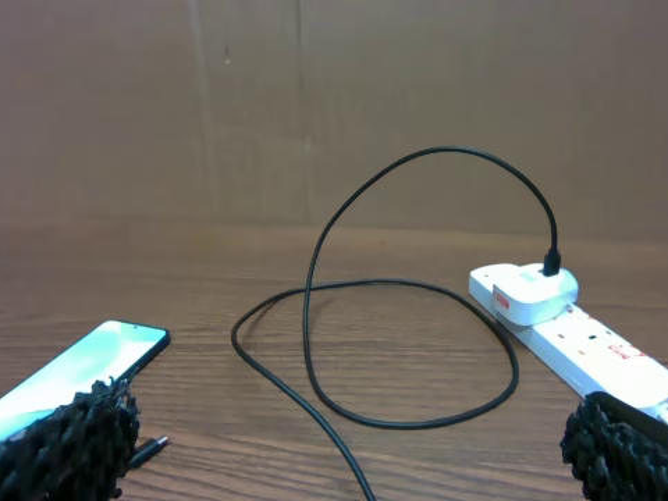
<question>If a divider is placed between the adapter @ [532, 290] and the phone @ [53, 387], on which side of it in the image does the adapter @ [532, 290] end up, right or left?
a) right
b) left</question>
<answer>a</answer>
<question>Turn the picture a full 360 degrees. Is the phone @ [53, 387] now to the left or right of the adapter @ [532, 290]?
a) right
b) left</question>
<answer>b</answer>
